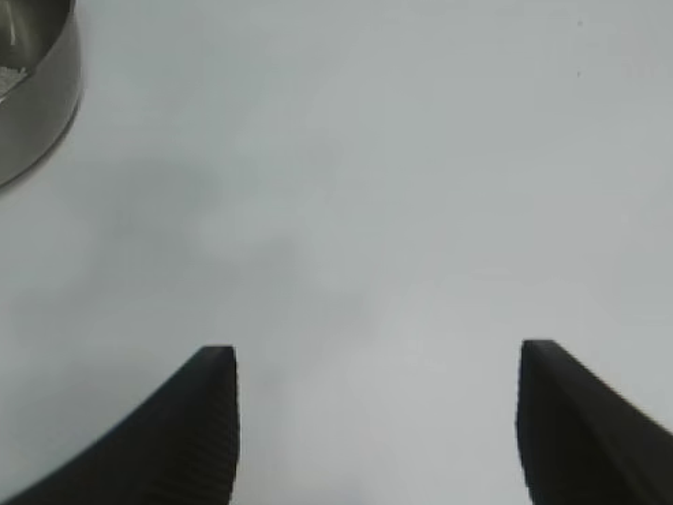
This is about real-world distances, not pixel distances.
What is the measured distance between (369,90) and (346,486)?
0.267m

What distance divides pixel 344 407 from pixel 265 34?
0.301 metres

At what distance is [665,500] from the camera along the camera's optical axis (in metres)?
0.072

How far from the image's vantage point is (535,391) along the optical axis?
10.9 centimetres

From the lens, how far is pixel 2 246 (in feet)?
1.326

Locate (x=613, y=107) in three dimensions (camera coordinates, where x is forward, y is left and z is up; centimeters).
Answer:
(45.5, -18.3, 9.6)

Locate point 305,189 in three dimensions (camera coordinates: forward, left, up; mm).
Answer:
(422, 19, 38)

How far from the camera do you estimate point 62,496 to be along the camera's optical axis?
0.254 feet

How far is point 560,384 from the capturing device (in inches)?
3.93

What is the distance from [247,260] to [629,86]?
0.285 metres

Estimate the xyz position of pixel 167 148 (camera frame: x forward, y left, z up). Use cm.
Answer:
(44.7, 10.7, 6.7)

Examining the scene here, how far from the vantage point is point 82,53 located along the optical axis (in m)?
0.509

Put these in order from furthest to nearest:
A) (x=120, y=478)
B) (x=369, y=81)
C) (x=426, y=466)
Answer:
(x=369, y=81) → (x=426, y=466) → (x=120, y=478)

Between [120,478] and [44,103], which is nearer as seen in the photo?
[120,478]

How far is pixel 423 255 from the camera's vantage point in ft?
1.274

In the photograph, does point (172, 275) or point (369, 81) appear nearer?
point (172, 275)

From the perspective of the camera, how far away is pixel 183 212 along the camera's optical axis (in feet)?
1.359

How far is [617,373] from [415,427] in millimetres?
103

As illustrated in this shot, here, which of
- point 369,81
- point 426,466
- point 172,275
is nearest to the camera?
point 426,466

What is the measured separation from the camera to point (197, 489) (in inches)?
3.92

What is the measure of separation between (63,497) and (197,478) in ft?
0.082

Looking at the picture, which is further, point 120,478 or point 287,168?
point 287,168

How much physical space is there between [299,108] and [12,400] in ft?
0.792
